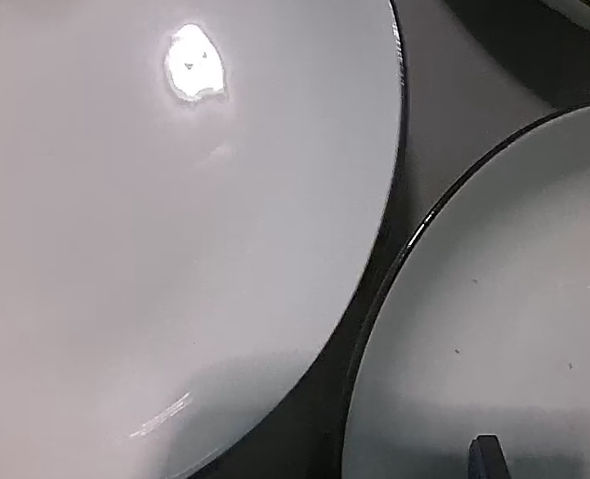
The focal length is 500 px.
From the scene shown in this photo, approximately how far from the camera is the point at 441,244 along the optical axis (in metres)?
0.108

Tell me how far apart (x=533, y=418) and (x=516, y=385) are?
11mm

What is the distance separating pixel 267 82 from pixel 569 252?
91mm

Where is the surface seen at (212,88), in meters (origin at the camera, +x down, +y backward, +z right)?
(-0.040, -0.127, -0.023)

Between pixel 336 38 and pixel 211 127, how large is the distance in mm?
38

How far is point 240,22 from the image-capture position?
127mm

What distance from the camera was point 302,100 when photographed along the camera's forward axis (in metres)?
0.121

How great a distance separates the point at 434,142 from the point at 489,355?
0.190 feet

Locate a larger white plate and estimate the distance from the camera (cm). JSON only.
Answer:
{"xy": [83, 177], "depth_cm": 12.6}

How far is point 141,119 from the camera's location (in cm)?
12.7

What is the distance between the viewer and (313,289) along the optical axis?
109 millimetres

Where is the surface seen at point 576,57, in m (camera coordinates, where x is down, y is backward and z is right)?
(-0.060, -0.130, 0.082)

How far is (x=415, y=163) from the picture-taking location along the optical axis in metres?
0.127

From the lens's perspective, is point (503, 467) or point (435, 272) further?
point (435, 272)

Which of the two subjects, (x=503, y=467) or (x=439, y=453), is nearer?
(x=503, y=467)

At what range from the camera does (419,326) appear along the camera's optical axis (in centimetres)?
11.2

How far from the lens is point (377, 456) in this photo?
0.110m
